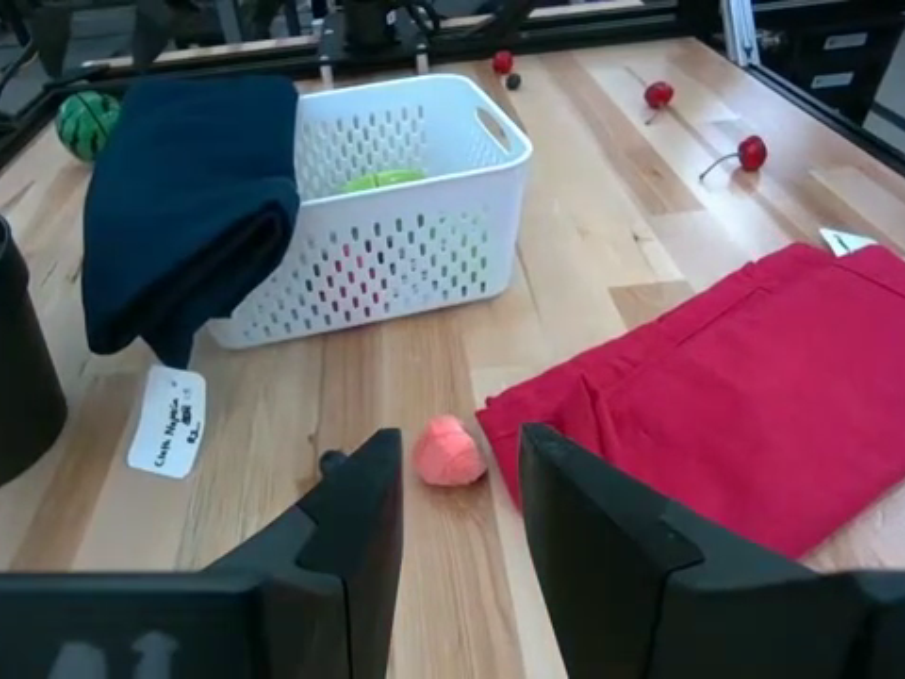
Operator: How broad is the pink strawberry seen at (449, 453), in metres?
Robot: about 0.029 m
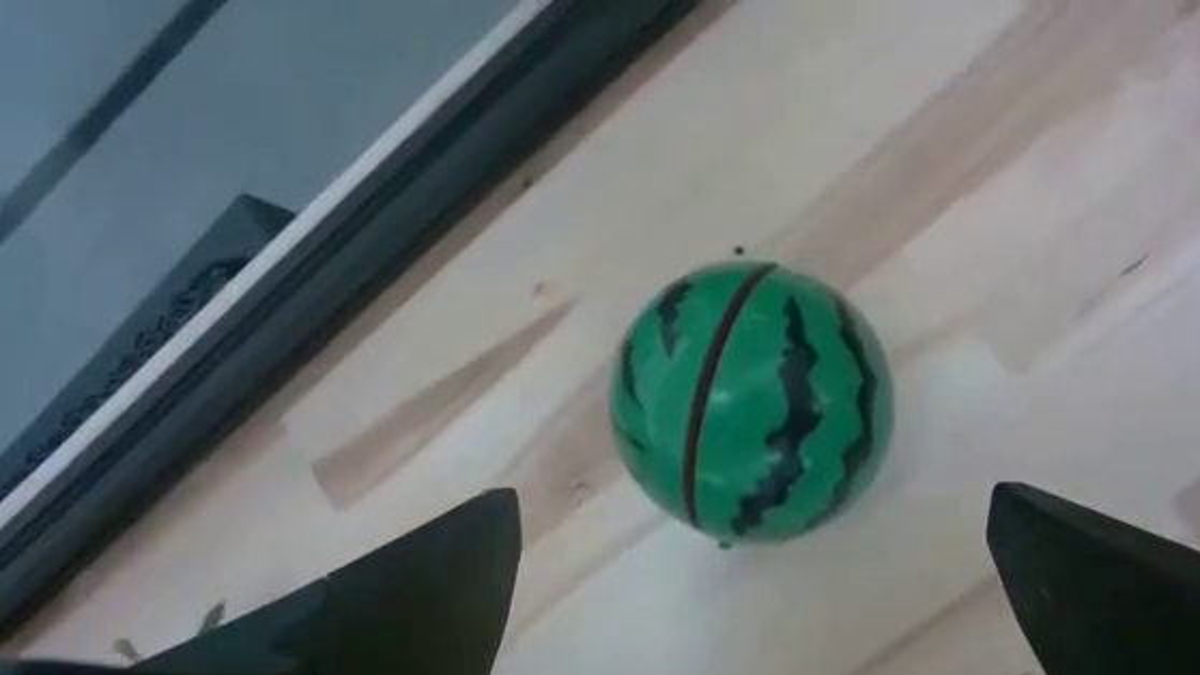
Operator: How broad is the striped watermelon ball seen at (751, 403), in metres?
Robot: about 0.058 m
